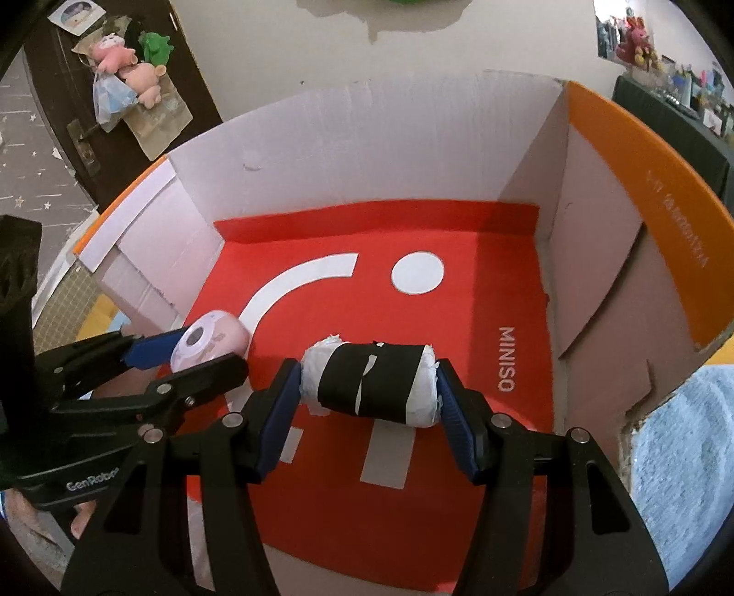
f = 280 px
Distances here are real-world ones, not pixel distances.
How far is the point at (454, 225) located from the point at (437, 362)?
11.3 cm.

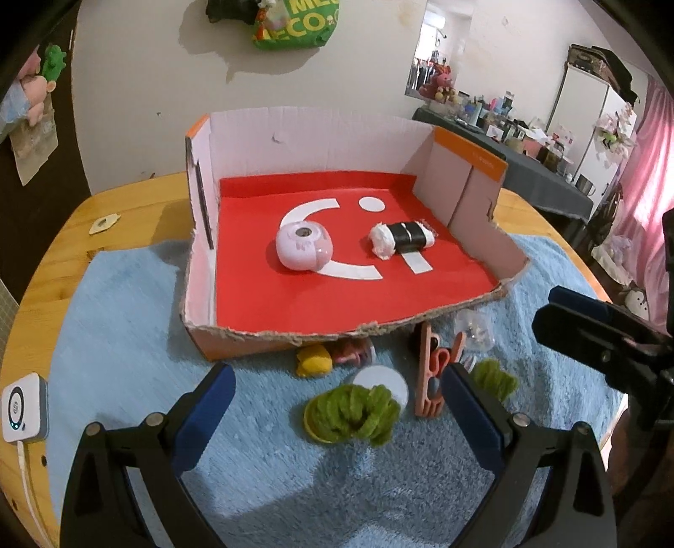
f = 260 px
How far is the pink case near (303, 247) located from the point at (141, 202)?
28.1 cm.

